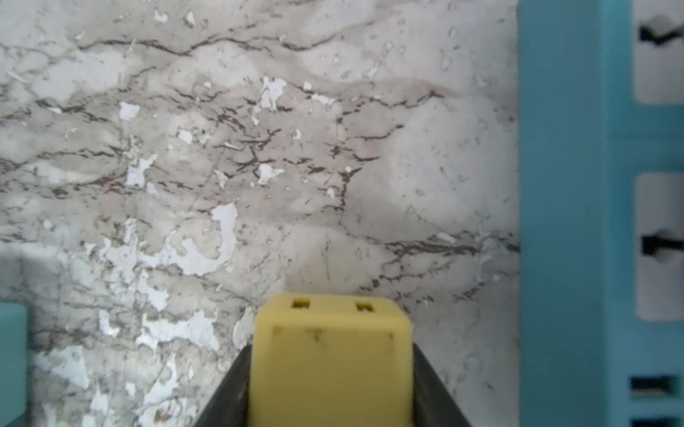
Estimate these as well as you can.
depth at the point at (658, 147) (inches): 3.2
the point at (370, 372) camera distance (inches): 3.0
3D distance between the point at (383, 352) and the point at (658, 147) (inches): 3.3
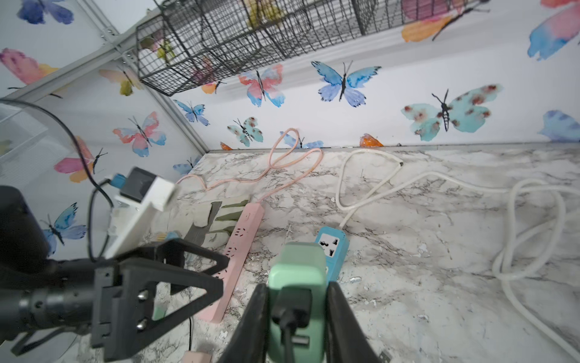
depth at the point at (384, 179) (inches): 16.6
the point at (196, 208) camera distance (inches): 23.2
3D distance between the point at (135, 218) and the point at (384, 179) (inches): 16.3
